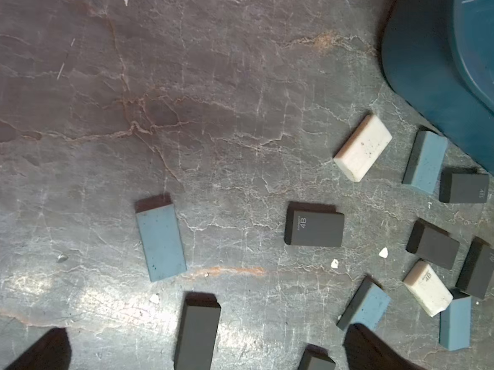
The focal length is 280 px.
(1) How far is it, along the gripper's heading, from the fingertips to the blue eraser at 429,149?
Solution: 15.5 centimeters
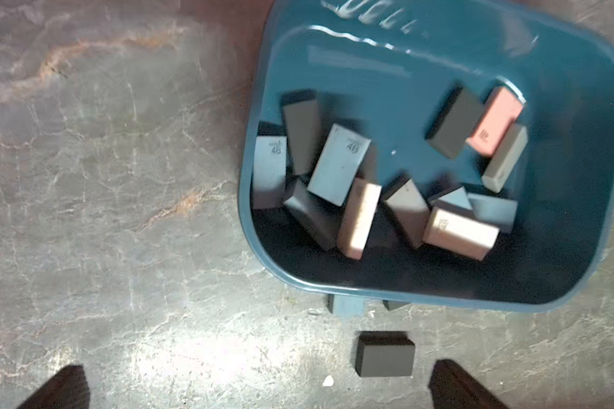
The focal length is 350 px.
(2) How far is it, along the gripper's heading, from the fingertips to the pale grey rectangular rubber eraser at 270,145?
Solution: 15.1 centimeters
